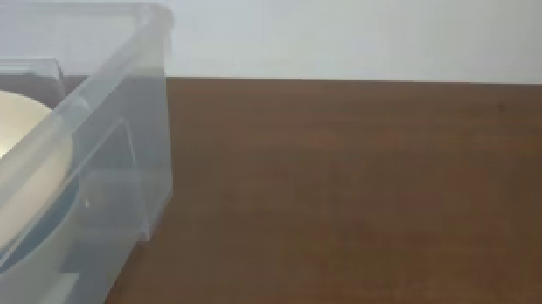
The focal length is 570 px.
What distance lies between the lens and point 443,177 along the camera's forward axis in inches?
17.42

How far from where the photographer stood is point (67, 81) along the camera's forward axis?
0.436 meters

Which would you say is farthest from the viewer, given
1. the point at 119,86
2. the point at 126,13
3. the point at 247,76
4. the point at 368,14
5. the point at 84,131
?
the point at 247,76

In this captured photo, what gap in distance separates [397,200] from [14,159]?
0.271 metres

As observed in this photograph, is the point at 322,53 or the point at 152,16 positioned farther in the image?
the point at 322,53

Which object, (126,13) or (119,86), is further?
(126,13)

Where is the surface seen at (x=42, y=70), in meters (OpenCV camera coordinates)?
(-0.162, -0.059, 0.434)

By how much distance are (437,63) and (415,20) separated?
0.182 feet

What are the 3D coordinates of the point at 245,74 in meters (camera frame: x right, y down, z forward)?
(-0.026, -0.087, 0.644)

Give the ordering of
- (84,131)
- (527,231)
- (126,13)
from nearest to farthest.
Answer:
(84,131) < (527,231) < (126,13)

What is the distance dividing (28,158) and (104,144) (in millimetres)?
74

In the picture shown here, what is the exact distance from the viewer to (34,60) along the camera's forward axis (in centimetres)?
43.2

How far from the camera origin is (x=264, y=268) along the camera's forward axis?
0.371 m

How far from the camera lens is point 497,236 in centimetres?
37.5

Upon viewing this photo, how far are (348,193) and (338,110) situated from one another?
14.3cm

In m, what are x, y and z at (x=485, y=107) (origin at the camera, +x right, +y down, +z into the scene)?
(0.215, -0.045, 0.546)

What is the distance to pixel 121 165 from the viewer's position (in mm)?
349

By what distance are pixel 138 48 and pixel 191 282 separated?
0.146m

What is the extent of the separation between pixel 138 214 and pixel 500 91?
39.2 cm

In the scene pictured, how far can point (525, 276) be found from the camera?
339mm

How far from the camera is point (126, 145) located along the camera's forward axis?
13.90 inches

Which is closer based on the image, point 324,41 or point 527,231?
point 527,231

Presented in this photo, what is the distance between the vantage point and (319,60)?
62.0 centimetres
